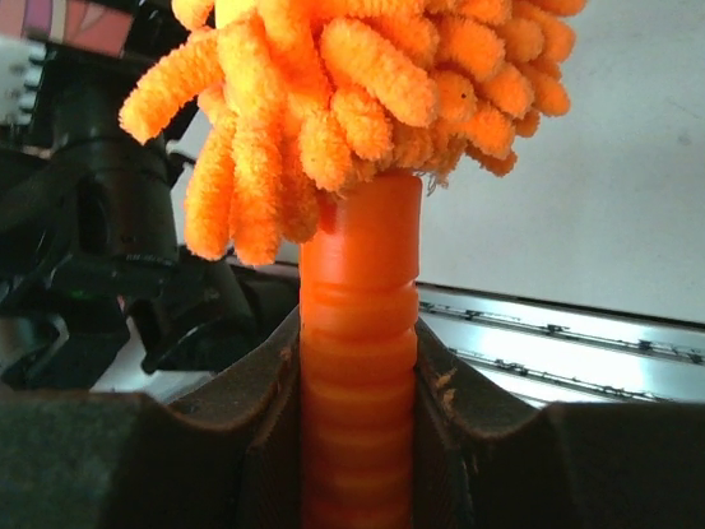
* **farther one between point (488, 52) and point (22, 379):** point (22, 379)
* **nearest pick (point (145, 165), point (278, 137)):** point (278, 137)
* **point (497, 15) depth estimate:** 9 cm
